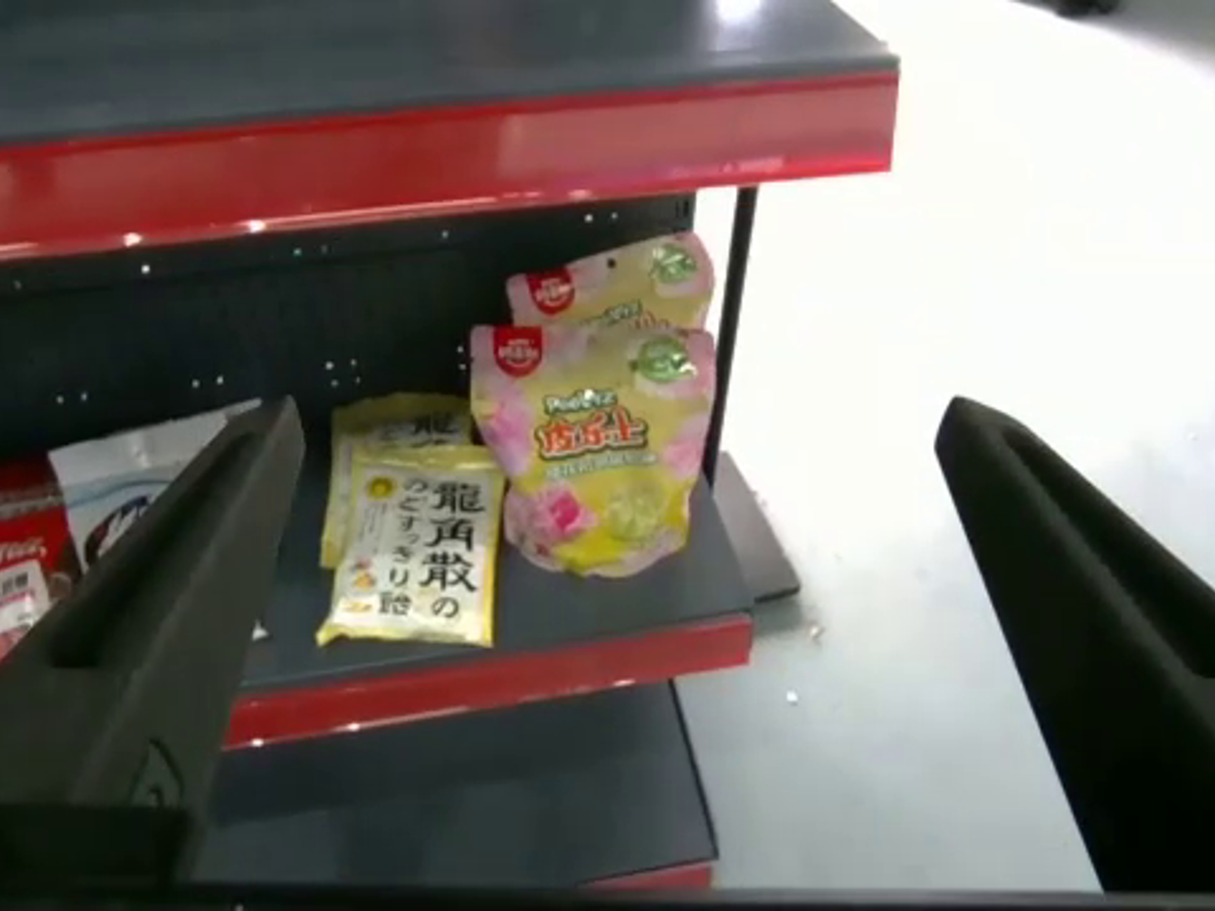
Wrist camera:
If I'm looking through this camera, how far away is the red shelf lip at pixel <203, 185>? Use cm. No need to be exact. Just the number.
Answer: 31
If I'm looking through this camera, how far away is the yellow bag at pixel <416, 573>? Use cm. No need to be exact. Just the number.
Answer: 64
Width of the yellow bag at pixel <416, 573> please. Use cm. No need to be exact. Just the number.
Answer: 12
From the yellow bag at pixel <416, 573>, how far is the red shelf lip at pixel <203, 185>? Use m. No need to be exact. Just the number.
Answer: 0.38
